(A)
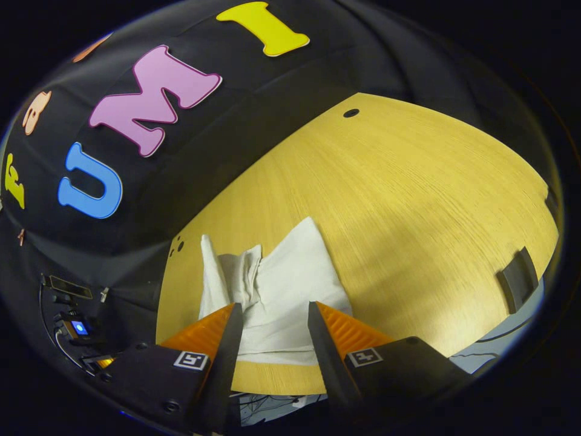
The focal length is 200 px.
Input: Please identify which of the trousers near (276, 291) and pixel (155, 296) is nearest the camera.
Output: trousers near (276, 291)
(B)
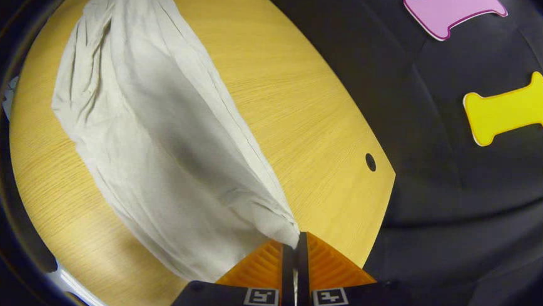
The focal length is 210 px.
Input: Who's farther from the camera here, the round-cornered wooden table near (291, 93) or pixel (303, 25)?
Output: pixel (303, 25)
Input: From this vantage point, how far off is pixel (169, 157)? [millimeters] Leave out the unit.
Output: 186
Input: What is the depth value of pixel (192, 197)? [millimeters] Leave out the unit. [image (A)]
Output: 659
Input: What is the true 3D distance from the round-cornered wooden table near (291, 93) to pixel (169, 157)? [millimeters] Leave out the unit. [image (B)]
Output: 274
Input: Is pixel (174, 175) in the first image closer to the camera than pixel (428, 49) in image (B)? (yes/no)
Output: no
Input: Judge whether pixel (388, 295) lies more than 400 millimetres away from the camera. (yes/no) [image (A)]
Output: no
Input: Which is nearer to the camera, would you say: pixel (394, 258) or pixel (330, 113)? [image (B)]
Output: pixel (330, 113)
